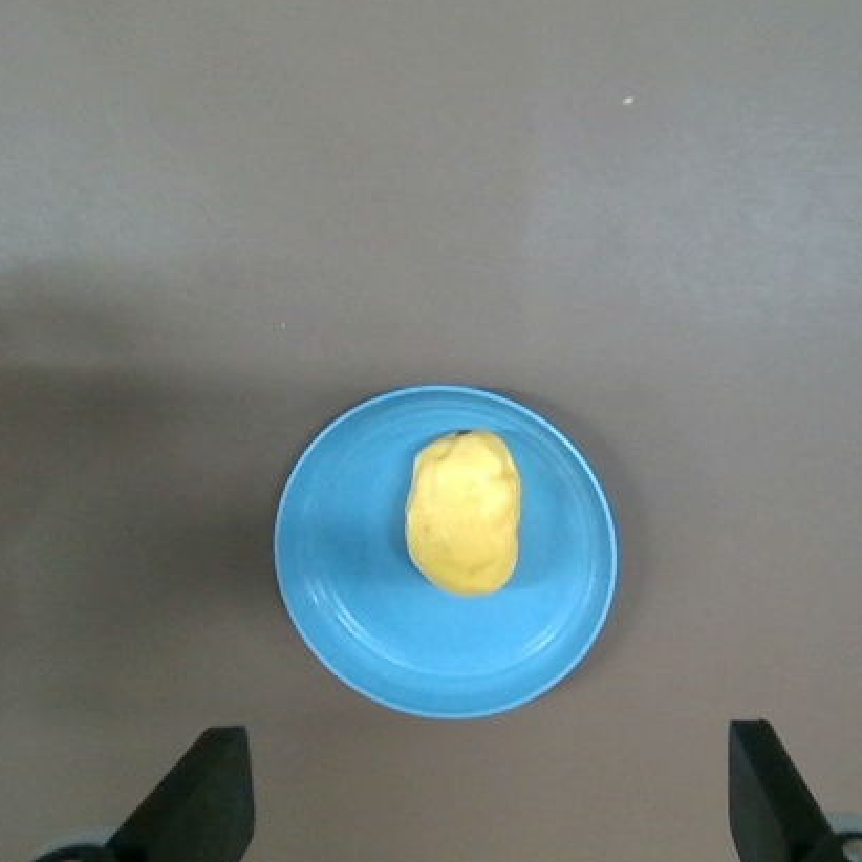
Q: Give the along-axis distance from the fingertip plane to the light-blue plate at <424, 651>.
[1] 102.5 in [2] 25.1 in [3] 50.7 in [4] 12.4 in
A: [4] 12.4 in
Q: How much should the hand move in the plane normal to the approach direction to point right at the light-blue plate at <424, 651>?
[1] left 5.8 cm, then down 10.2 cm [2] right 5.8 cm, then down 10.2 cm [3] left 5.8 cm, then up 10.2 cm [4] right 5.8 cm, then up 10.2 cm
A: [1] left 5.8 cm, then down 10.2 cm
